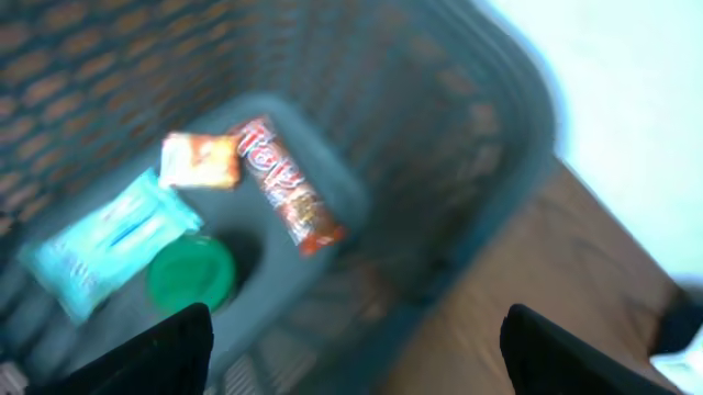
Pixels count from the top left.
Query: A tool is carried from the red-orange snack bar at (288, 183) straight over to the pale blue pack at (108, 244). Does it head left or right in the picture?
[A] right [B] left
Result: [B] left
Query: If this photo were printed on thin paper and viewed through the back against a light, would the pale blue pack at (108, 244) appear to the left or right of the red-orange snack bar at (288, 183)?
[A] right [B] left
Result: [A] right
Query: To open up the sideways distance to the green round lid at (193, 273), should the arm shift left or right as seen by the wrist camera?
[A] left [B] right
Result: [B] right
Query: Relative to the green round lid at (193, 273), which way, right or left in the camera view, is the gripper's sideways misalignment?
[A] right [B] left
Result: [A] right
